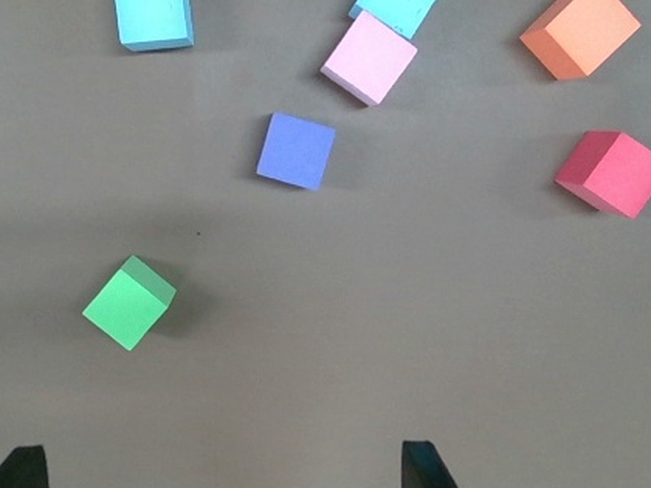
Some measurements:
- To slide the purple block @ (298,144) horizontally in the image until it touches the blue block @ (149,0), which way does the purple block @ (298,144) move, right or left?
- left
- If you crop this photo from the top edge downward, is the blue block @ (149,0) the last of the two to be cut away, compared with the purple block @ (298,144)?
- no
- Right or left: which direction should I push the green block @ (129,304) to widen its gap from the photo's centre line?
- left
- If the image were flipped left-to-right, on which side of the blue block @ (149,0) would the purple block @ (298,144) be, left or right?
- left
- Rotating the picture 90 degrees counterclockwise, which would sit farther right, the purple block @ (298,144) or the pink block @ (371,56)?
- the purple block
